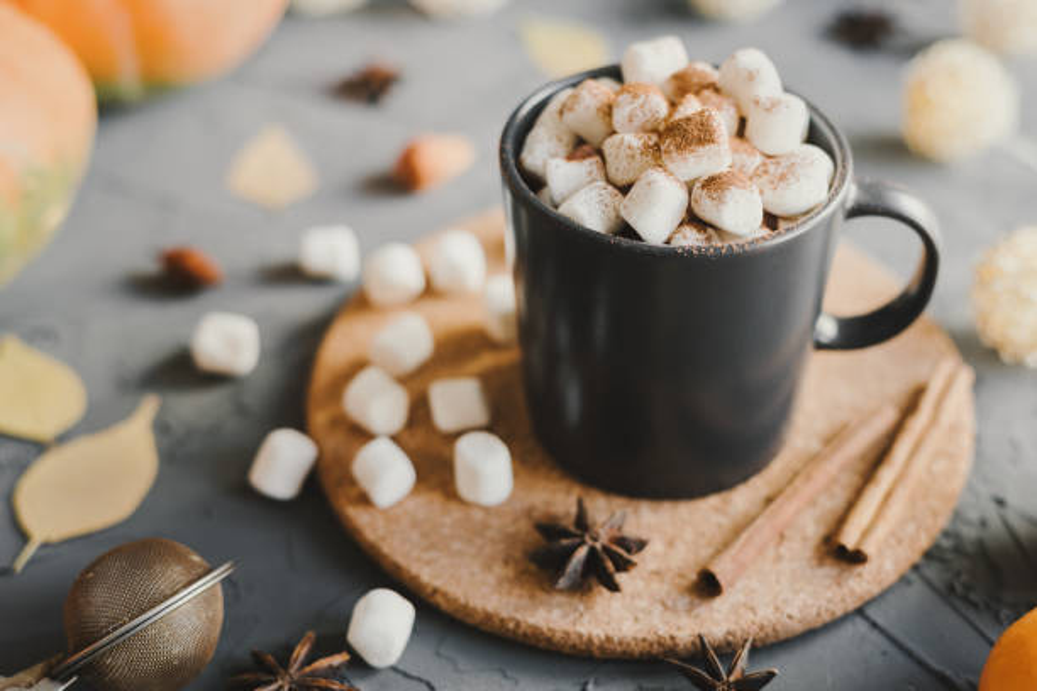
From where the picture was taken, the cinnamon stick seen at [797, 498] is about forty-one centimetres away.
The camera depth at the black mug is thirty-seven centimetres.
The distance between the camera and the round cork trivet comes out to forty-one centimetres.
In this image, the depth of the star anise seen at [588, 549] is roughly forty centimetres.
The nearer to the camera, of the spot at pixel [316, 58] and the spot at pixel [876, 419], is the spot at pixel [876, 419].
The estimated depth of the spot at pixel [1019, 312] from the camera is forty-five centimetres.
